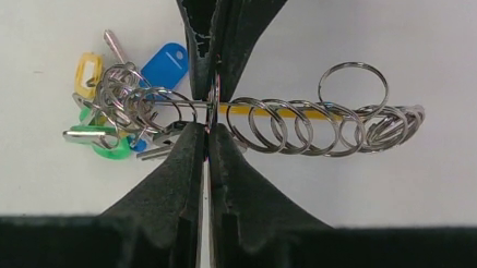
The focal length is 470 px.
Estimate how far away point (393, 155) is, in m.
0.360
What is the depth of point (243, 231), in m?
0.070
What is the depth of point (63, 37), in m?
0.274
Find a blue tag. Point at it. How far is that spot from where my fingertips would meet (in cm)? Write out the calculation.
Where the fingertips would meet: at (203, 132), depth ≈ 14.9 cm
Blue tag: at (163, 64), depth ≈ 28.7 cm
Forward = object depth - fingertip depth = 28.7 - 14.9 = 13.8 cm
Right of the fingertips ≈ -2.6 cm
Down from the fingertips ≈ -2.6 cm
Straight-line distance = √(forward² + right² + down²) = √(13.8² + (-2.6)² + (-2.6)²) = 14.3 cm
